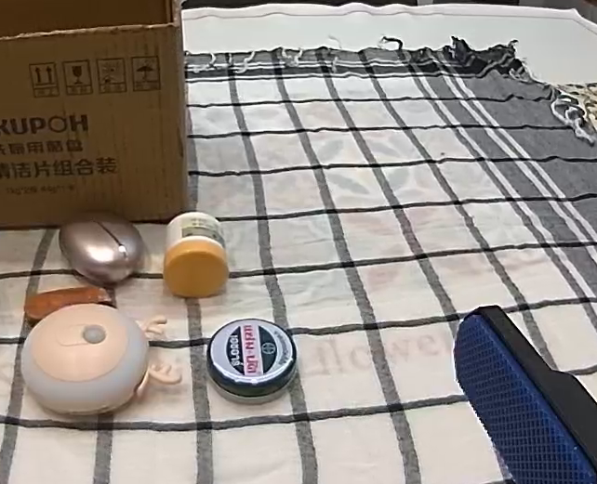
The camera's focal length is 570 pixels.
I'm trying to figure out if the open cardboard box @ [20, 103] or the surface at [519, 464] is closer to the camera. Which?
the surface at [519, 464]
Is the round tin @ [252, 358] more distant from the camera than 20 cm? (Y/N)
Y
how about the yellow-lidded jar @ [194, 255], is it farther than 40 cm from the camera
(Y/N)
N
So which is further, the surface at [284, 257] or the pink round gadget @ [84, 362]?
the surface at [284, 257]
Taking depth into account, what's the distance between the pink round gadget @ [84, 362] and the yellow-lidded jar @ [194, 255]? (in cm)
around 9.5 cm
